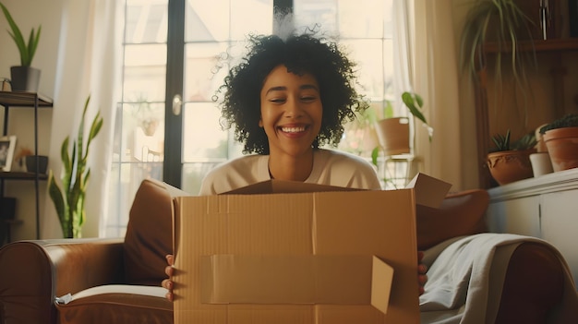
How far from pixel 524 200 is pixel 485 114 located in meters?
0.97

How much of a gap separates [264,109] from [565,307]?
91cm

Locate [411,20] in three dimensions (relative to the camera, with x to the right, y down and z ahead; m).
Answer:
(0.73, -0.84, 3.11)

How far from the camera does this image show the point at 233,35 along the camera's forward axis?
3359 mm

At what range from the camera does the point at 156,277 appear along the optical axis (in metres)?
1.86

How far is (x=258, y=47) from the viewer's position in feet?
5.68

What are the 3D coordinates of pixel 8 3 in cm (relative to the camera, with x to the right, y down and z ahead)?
(-185, -105, 343)

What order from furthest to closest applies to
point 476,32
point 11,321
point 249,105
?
point 476,32 → point 249,105 → point 11,321

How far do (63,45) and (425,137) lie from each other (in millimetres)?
2326

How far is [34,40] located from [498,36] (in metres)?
2.81

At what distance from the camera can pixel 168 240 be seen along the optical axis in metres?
1.87

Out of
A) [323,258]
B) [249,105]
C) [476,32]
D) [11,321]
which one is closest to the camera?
[323,258]

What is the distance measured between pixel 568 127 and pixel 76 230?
8.14 feet

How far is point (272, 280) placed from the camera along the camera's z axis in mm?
818

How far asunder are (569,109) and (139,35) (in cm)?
267

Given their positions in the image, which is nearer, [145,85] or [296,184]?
[296,184]

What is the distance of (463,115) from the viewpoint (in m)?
3.09

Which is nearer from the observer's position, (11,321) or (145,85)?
(11,321)

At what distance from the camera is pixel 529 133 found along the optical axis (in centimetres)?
290

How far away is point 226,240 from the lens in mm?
847

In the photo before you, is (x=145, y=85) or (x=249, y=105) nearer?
(x=249, y=105)

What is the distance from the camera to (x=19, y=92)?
9.92 feet

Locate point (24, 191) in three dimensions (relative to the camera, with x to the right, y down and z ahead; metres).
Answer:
(-1.68, 0.19, 3.30)
